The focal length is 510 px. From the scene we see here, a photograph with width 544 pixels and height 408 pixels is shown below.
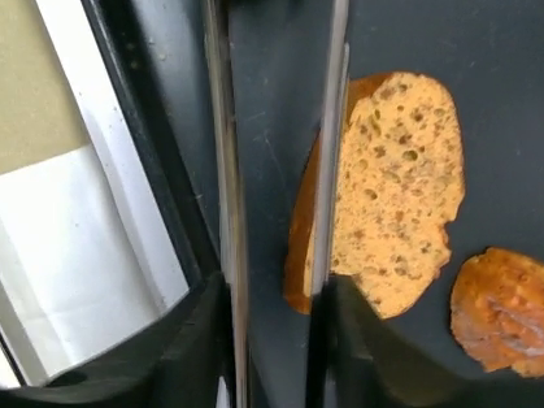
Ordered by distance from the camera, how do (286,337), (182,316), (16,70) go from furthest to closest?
1. (286,337)
2. (16,70)
3. (182,316)

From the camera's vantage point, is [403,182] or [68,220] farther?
[403,182]

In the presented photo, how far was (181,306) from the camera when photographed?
0.12 meters

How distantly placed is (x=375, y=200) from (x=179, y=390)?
14.6cm

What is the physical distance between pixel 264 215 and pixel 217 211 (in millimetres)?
21

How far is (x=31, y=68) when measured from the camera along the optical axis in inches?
7.16

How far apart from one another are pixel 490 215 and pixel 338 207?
0.10 meters

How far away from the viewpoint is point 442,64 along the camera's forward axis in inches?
9.08

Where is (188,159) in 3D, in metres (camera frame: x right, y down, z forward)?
(-0.033, -0.018, 0.209)

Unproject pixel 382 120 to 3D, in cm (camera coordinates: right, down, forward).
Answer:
(4.5, -3.4, 20.6)

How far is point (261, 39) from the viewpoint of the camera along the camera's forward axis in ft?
0.68

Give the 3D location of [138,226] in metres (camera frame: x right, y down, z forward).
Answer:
(-0.053, 0.009, 0.207)

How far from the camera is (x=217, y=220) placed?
216 mm

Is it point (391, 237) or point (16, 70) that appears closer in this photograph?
point (16, 70)

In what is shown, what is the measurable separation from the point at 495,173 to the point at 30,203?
20.9 centimetres

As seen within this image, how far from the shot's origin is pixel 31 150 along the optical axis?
0.610 ft

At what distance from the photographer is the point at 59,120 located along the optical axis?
0.611ft

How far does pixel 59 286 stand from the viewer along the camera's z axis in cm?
19.6

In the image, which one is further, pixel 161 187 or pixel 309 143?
pixel 309 143

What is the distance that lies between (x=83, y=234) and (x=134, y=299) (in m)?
0.03

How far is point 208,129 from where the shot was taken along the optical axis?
0.688 ft

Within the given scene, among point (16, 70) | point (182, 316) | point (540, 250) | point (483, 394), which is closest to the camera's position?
point (483, 394)

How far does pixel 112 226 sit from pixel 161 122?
44mm
